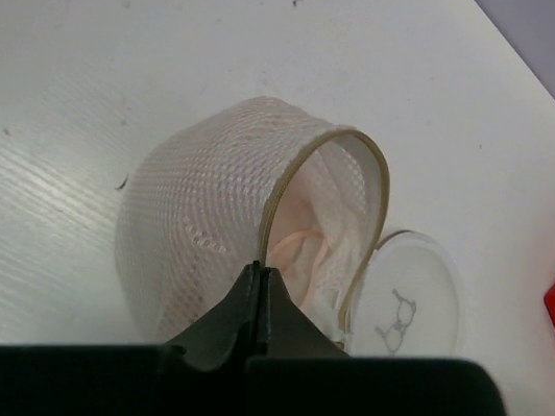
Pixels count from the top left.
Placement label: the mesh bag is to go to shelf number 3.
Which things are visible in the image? Mesh bag, pale pink material, round white flap, dark gripper, white surface, red object at the edge
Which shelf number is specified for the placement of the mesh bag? The mesh bag is to be placed on shelf number 3.
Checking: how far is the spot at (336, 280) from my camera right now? Approximately 26.5 cm.
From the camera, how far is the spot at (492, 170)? I'd estimate 44.0 cm.
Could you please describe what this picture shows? An open white mesh bag with a beige-edged opening and pale pink material inside rests on a white surface in front of a dark gripper.
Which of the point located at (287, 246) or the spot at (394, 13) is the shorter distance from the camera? Closer: the point located at (287, 246)
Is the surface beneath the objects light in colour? Yes, it is white.
